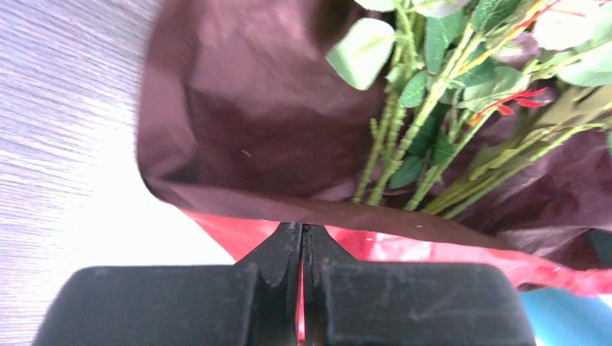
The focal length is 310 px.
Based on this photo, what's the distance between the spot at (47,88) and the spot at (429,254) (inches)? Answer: It comes to 8.4 in.
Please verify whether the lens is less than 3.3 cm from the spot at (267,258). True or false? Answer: False.
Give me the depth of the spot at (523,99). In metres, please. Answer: It's 0.190 m away.
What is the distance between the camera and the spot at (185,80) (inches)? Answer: Around 5.9 in.
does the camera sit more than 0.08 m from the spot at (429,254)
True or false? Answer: True.
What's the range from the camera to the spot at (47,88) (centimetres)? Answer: The camera is 13.0 cm from the spot at (47,88).
